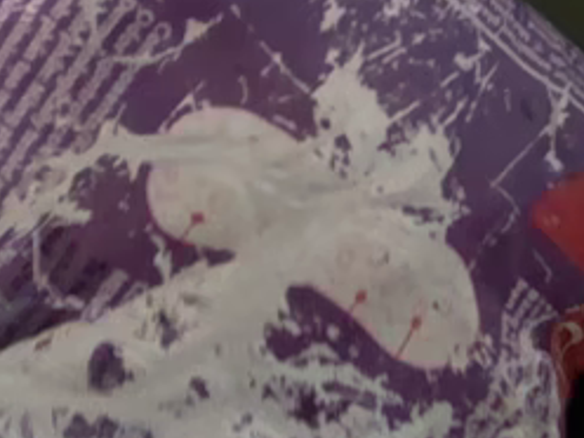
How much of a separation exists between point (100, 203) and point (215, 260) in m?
0.01

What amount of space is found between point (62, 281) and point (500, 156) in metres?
0.05

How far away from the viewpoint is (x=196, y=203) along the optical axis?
0.236 ft

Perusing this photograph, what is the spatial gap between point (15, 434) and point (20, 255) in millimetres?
16

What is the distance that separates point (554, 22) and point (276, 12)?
0.07 meters

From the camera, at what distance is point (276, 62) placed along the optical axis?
0.246ft

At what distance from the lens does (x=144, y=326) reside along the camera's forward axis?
69 mm

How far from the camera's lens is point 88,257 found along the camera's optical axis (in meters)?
0.07

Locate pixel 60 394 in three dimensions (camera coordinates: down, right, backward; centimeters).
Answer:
(1.5, -2.1, -6.7)

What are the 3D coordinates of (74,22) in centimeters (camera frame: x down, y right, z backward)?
(-1.8, -2.1, -6.9)

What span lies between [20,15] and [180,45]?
0.01m

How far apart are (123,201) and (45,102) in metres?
0.01

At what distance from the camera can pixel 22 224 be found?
69 millimetres

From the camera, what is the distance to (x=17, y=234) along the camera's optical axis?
0.227 feet

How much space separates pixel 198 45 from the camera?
7.3 cm

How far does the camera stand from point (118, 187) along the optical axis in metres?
0.07

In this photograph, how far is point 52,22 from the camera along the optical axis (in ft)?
0.22

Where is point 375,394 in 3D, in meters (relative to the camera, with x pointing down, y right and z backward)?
(0.016, 0.007, -0.073)
